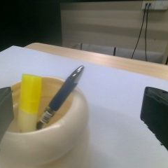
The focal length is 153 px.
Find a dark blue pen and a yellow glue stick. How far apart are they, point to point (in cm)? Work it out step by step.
Dark blue pen: pixel (60, 95), depth ≈ 14.6 cm
Yellow glue stick: pixel (31, 103), depth ≈ 15.9 cm
Gap across the image ≈ 3.2 cm
Depth gap = 15.9 - 14.6 = 1.3 cm
Distance = √(gap across the image² + depth gap²) = √(3.2² + 1.3²) = 3.5 cm
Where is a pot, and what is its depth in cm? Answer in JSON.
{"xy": [69, 119], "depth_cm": 12.1}
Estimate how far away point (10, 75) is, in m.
0.382
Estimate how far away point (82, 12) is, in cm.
139.2
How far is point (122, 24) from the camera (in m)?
1.274
